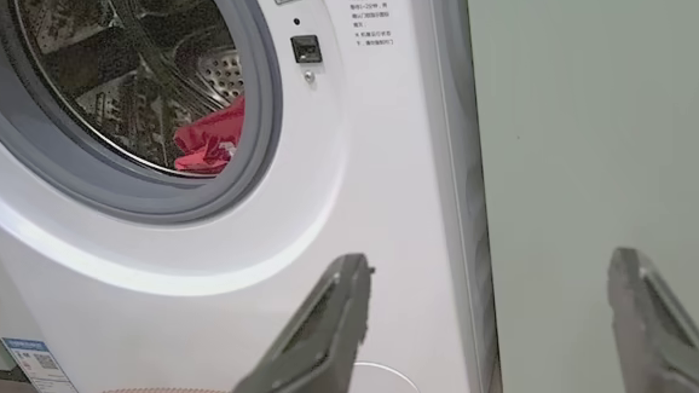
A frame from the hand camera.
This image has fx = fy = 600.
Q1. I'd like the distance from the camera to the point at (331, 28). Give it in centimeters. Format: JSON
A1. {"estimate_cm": 48.0}

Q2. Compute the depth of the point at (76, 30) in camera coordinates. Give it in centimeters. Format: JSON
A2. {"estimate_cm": 85.0}

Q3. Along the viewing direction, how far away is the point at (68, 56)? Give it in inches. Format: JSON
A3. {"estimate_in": 32.8}

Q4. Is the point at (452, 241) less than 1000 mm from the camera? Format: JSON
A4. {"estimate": true}

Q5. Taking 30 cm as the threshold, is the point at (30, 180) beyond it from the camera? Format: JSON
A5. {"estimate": true}

